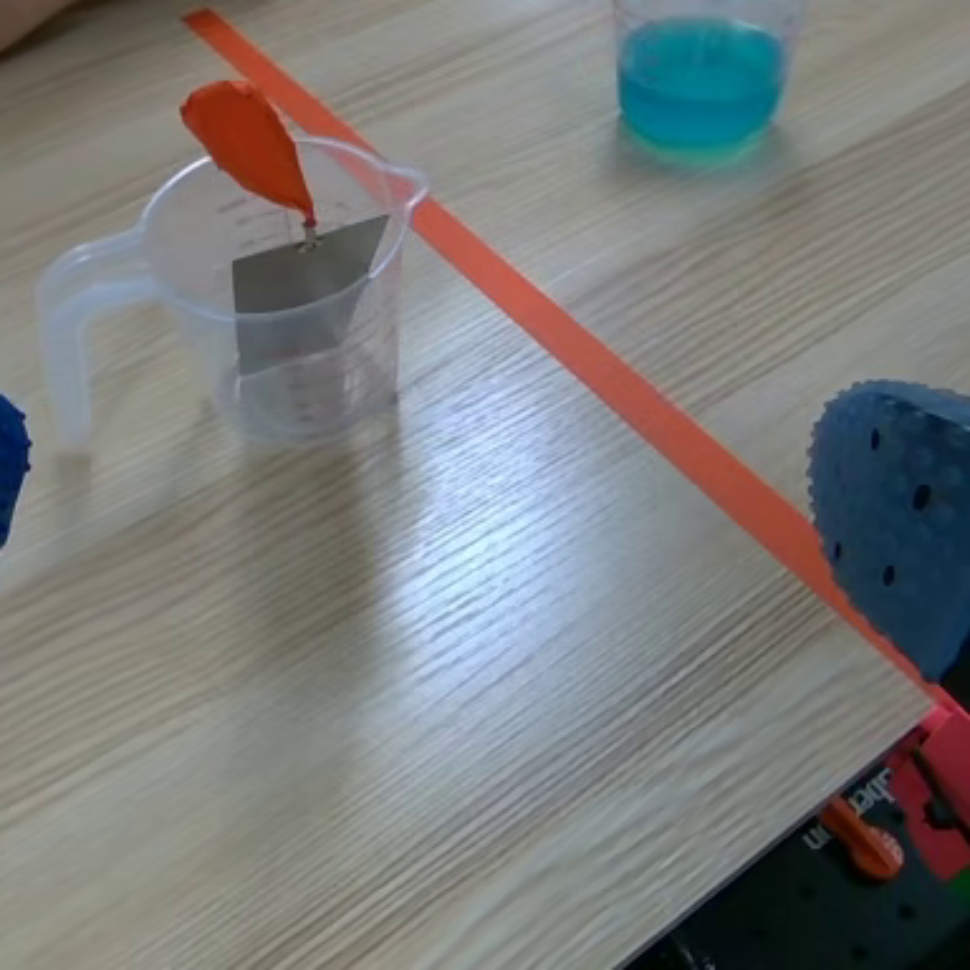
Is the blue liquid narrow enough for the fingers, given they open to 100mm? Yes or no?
yes

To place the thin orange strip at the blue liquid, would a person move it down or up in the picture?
up

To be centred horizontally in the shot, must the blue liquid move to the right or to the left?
left

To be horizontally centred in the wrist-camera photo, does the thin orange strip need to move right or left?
left

